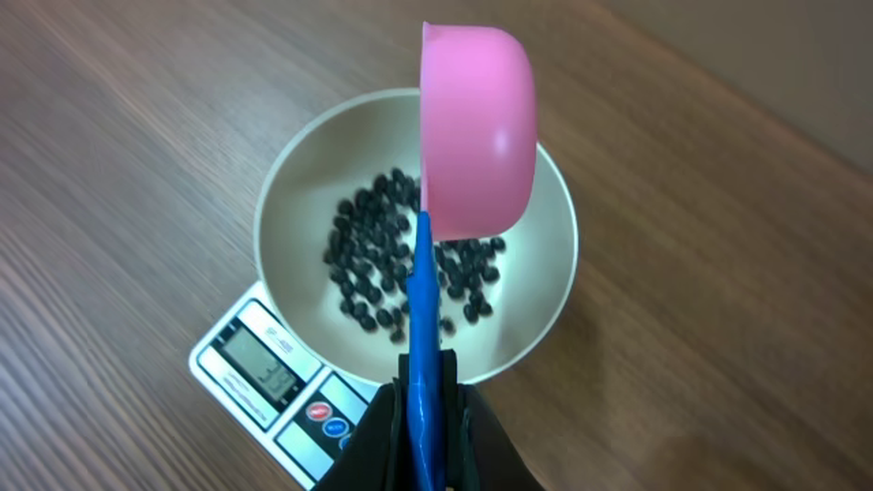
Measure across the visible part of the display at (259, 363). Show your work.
Actual size: about 5.0 cm
Endpoints: (232, 336), (286, 390)
Size in pixels = sqrt((286 - 232)^2 + (390 - 336)^2) = 76 px
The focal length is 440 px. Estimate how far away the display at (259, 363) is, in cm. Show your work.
Distance from the camera = focal length * actual size / size in pixels = 440 * 5.0 / 76 = 28.9 cm
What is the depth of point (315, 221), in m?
0.274
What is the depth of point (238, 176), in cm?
34.7
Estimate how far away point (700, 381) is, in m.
0.313
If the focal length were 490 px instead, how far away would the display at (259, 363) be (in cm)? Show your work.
Distance from the camera = focal length * actual size / size in pixels = 490 * 5.0 / 76 = 32.2 cm
